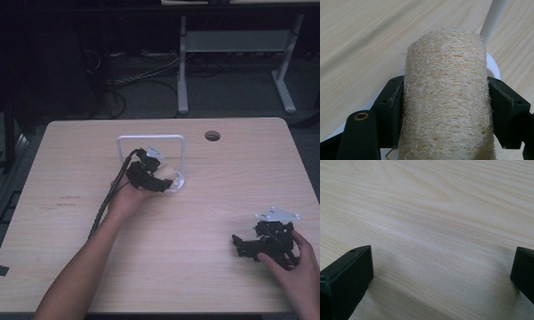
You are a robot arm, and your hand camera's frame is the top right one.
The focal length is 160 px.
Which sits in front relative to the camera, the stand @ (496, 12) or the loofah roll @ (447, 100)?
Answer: The loofah roll.
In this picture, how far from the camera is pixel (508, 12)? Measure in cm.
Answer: About 16.8 cm.
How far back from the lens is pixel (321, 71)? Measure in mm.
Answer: About 144 mm.
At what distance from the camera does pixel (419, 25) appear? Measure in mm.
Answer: About 163 mm.
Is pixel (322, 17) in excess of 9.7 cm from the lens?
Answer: Yes.
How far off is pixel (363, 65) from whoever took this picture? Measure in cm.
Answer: About 14.6 cm.
